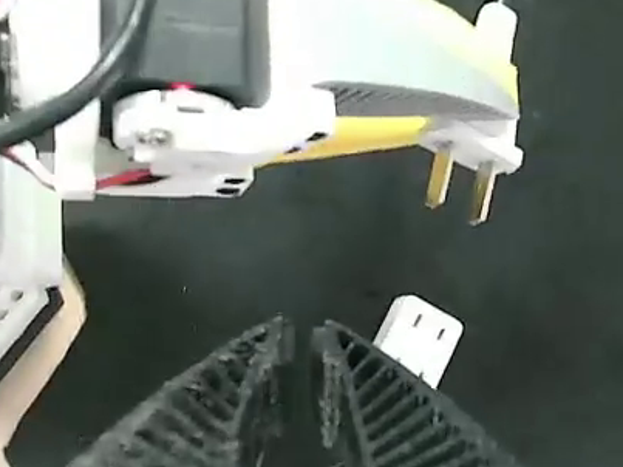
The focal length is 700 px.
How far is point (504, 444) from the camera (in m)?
0.31
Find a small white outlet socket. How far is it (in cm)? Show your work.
Location: (418, 337)
Edges: (384, 318), (452, 357)
Span in pixels = sqrt((452 - 384)^2 + (357 - 318)^2) = 78 px
Actual span ≈ 3.6 cm
Distance = focal length * actual span / span in pixels = 700 * 3.6 / 78 = 32.3 cm
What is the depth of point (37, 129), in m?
0.12
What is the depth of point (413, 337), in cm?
31.1
